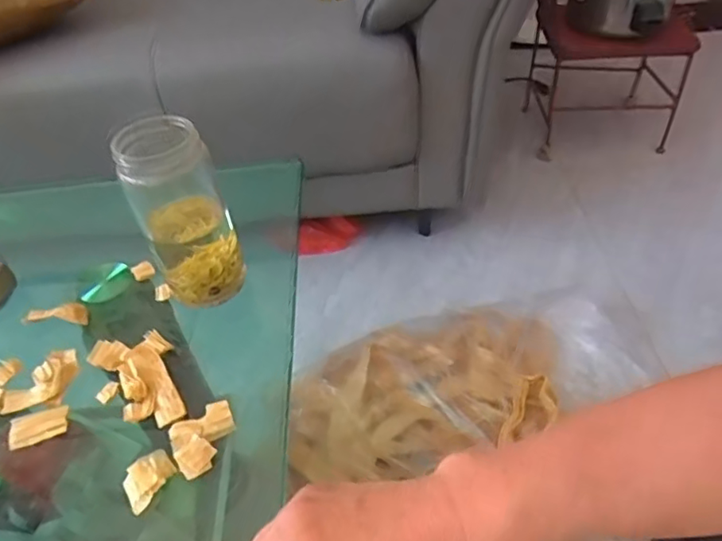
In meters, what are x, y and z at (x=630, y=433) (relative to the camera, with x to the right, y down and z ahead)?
(0.135, 0.082, 0.286)

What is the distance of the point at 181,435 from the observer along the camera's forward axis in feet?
1.32

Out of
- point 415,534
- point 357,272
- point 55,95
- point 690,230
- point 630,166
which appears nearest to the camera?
point 415,534

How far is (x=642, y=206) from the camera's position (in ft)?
4.19

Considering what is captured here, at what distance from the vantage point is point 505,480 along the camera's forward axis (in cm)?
28.6

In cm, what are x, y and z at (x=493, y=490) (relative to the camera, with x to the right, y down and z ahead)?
(6.6, 10.9, 28.5)

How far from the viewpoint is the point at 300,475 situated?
2.551 feet

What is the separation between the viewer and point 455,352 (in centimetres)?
88.7

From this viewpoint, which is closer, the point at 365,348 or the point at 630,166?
the point at 365,348

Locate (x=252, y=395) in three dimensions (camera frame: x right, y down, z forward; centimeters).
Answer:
(-16.3, 18.7, 85.9)

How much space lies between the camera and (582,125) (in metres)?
1.35

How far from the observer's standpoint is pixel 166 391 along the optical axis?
431 millimetres

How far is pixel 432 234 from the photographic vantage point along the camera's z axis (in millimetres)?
1170

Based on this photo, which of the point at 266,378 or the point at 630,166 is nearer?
the point at 266,378

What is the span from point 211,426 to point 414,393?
45.7 cm

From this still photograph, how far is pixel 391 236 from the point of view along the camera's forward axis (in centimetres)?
116.7

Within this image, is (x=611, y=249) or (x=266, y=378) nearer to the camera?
(x=266, y=378)

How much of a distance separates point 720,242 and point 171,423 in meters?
1.25

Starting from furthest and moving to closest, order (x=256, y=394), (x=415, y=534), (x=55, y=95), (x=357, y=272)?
(x=357, y=272)
(x=55, y=95)
(x=256, y=394)
(x=415, y=534)

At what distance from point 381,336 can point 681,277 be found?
0.64 meters

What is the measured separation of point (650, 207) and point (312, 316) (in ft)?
2.65

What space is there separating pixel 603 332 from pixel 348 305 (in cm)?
44.1

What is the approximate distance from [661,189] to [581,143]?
0.21 meters
